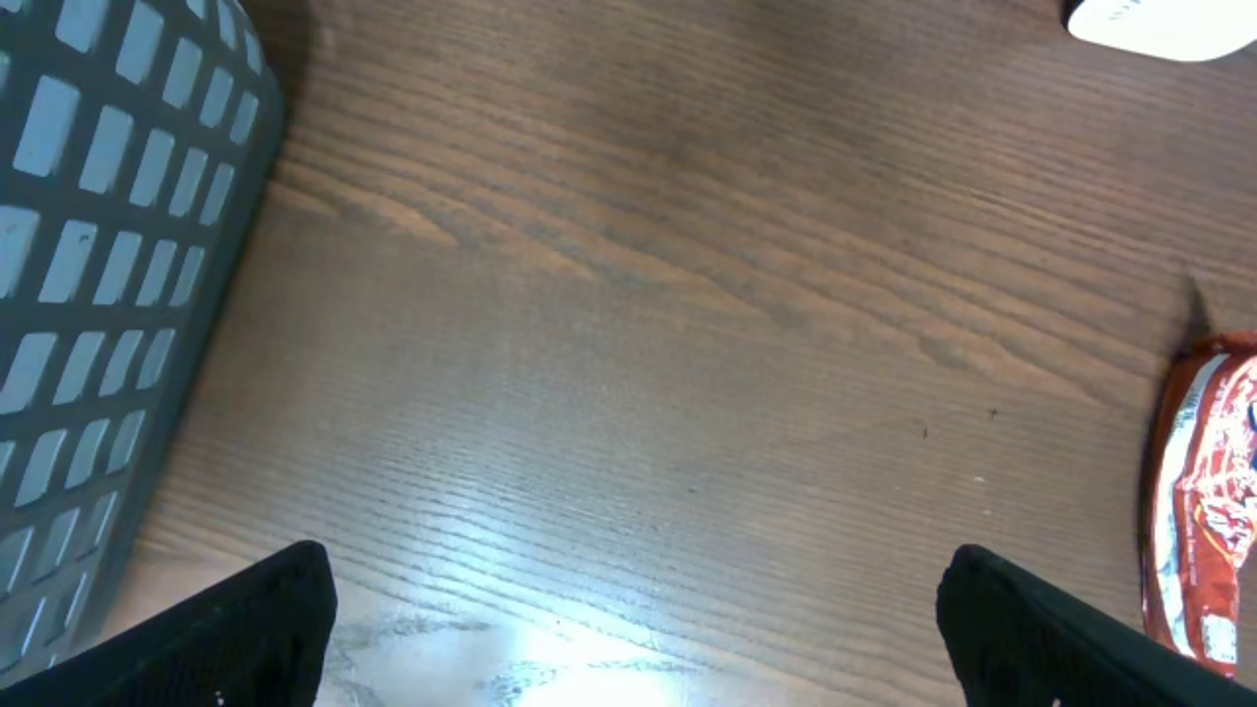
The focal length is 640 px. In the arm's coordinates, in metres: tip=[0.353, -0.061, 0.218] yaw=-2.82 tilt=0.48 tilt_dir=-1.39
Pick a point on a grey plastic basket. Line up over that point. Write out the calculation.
Grey plastic basket: at (142, 107)
Going straight down, the gripper lands at: (598, 428)
Error right in the image ≈ -0.150 m
Error up in the image ≈ 0.114 m
Image right, in the arm's axes = (cos(yaw), sin(yaw)) = (cos(-2.82), sin(-2.82)) = (-0.949, -0.316)
Image up, in the arm's axes = (-sin(yaw), cos(yaw)) = (0.316, -0.949)
Move = error right * image right + error up * image up = -0.150 * (-0.949, -0.316) + 0.114 * (0.316, -0.949) = (0.178, -0.061) m
Target = tip + move = (0.353, -0.061) + (0.178, -0.061) = (0.531, -0.122) m
Length of the move = sqrt(0.178^2 + (-0.061)^2) = 0.188 m
Already lined up (within 0.02 m)? 0.188 >= 0.02, so no
